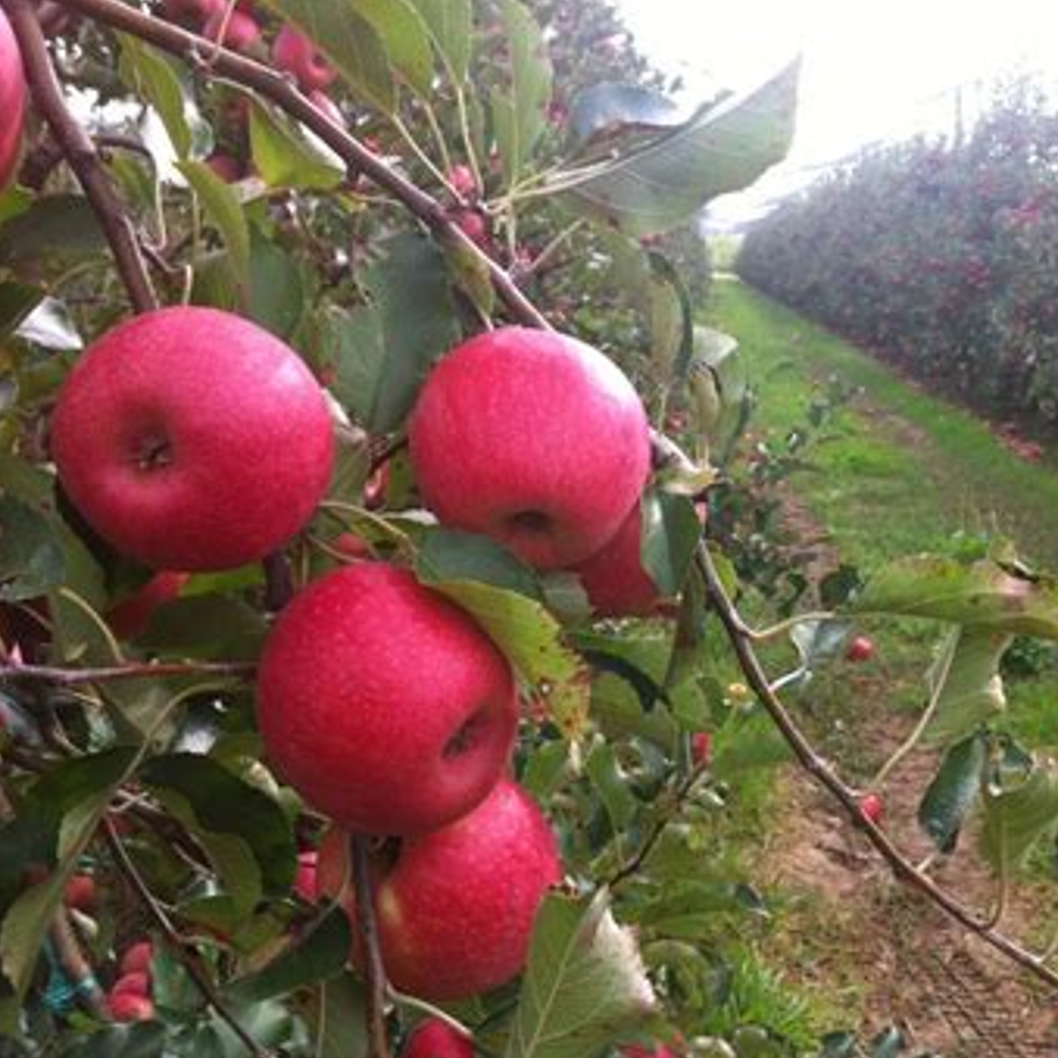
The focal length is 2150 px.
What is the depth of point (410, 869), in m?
0.614
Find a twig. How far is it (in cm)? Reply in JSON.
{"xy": [934, 887], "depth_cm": 70.0}
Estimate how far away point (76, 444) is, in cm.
55.9
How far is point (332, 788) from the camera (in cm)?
57.0
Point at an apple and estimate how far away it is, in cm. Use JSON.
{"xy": [191, 441], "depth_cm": 55.2}
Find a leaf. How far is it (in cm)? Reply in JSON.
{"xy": [691, 160], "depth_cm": 65.0}
